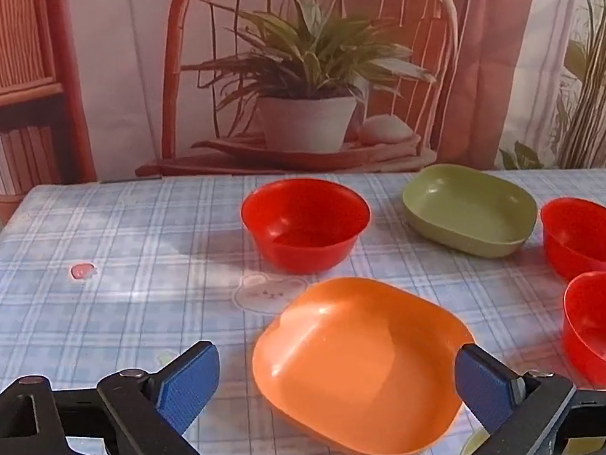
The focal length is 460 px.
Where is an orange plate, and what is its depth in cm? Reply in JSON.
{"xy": [363, 366], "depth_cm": 34.2}
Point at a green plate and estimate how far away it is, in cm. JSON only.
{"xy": [470, 209], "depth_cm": 53.0}
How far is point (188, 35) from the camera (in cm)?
53.8
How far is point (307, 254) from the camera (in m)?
0.385
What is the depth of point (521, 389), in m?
0.098
